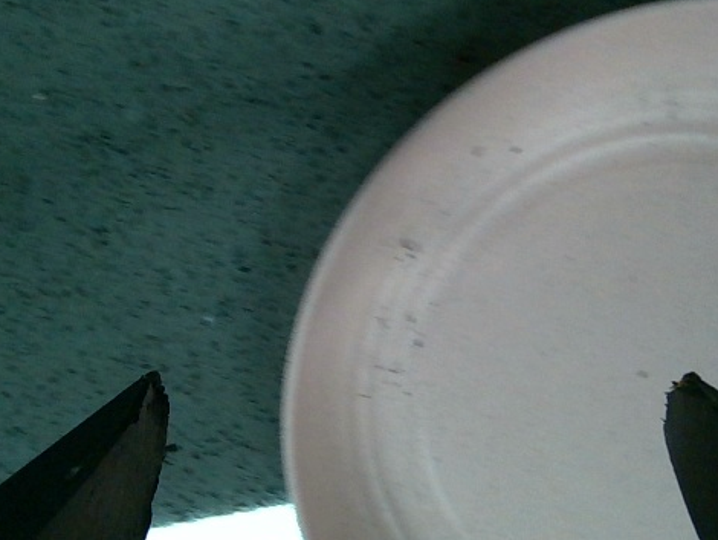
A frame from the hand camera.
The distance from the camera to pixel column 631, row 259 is 180 millimeters.
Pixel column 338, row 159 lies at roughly 184 millimeters from the camera.
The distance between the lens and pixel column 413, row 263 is 183 millimeters.
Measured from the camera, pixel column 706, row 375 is 182 millimeters away.
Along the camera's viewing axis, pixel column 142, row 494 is 90 millimeters out.
